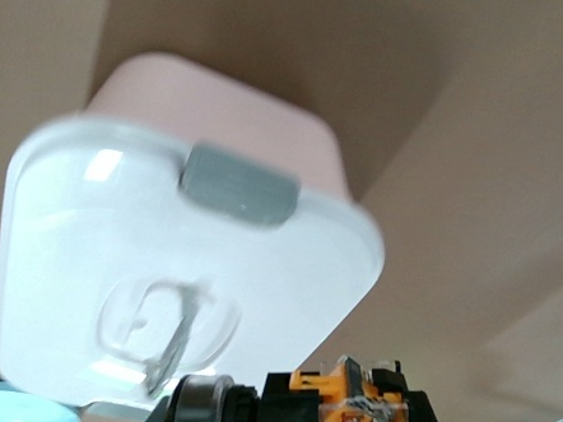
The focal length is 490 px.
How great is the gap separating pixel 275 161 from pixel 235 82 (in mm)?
110

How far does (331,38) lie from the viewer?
378mm

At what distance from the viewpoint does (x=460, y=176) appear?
1.519 ft

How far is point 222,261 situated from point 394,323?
0.379 m

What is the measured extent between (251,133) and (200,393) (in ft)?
0.741

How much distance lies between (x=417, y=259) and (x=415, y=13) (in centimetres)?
27.8

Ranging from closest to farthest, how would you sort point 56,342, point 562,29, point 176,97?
1. point 176,97
2. point 562,29
3. point 56,342

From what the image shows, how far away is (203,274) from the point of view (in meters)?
0.334

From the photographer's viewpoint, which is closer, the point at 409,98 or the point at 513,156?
the point at 409,98

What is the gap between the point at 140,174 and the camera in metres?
0.274

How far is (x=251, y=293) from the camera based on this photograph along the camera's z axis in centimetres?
34.8

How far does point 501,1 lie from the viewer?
0.351m

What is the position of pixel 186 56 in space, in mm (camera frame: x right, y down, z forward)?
(-73, -119, 394)

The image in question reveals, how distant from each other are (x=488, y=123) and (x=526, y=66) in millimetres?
56

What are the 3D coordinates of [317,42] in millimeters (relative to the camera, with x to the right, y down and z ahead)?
(28, -128, 381)

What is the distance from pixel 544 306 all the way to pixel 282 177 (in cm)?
48.1

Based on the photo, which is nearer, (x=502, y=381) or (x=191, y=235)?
(x=191, y=235)

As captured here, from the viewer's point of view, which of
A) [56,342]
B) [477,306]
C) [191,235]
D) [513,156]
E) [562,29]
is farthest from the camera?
[477,306]

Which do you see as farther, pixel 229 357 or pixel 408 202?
pixel 408 202

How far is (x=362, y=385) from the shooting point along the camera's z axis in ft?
0.455

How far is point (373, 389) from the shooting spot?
138mm

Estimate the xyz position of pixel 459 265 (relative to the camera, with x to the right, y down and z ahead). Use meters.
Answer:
(0.205, 0.063, 0.552)

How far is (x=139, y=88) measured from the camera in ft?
1.083
